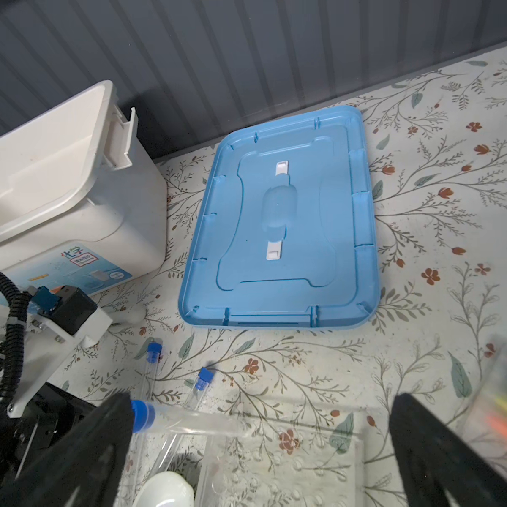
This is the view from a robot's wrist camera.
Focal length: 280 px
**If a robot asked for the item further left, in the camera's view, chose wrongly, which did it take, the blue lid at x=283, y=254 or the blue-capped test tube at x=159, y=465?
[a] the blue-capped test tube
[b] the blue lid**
b

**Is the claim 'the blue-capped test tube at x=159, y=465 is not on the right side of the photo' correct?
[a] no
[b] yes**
b

